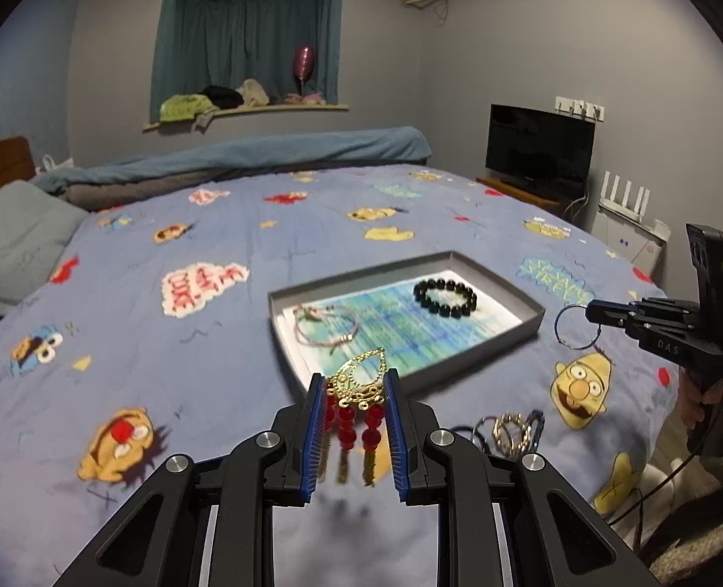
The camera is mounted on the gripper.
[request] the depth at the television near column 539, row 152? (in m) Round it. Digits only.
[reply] 1.35
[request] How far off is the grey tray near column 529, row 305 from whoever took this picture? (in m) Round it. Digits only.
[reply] 0.35
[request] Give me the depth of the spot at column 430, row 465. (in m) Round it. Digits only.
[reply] 0.07
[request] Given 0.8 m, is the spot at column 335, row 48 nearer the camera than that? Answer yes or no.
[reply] No.
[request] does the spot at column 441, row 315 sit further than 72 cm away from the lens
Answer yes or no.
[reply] No.
